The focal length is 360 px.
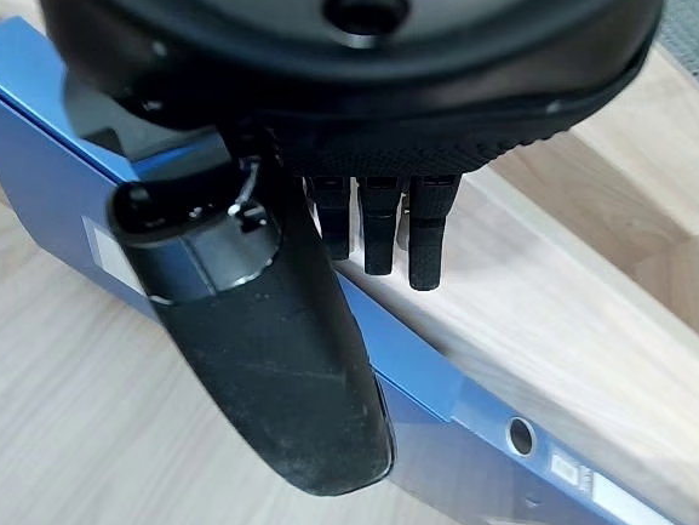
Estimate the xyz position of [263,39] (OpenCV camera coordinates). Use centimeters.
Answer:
(-1.1, -2.7, 4.6)

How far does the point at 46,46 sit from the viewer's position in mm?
115

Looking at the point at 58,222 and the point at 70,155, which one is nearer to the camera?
the point at 70,155

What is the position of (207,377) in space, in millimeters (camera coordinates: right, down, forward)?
(-25, 21, 65)

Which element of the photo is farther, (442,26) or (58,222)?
(58,222)

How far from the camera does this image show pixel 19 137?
0.118 m

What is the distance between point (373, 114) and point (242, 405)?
0.055 metres

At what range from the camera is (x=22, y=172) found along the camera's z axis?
138 millimetres

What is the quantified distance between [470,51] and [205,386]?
68 mm

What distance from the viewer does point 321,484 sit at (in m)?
0.084

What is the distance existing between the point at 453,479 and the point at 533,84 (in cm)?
25.5

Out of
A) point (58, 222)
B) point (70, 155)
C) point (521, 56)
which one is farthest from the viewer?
point (58, 222)

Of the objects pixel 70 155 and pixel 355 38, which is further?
pixel 70 155

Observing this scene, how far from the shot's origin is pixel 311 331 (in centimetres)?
6.3

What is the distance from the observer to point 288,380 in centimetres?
6.6

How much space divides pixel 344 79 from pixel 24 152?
0.434 ft

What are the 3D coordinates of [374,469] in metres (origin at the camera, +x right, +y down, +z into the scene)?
(0.006, 0.050, 0.086)

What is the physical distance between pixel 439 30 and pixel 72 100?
0.175 ft

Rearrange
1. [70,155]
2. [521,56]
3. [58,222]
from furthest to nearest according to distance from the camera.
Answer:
1. [58,222]
2. [70,155]
3. [521,56]

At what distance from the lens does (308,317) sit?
0.062m

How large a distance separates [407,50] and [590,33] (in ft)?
0.071

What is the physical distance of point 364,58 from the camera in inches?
1.87

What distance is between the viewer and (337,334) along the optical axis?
67 millimetres
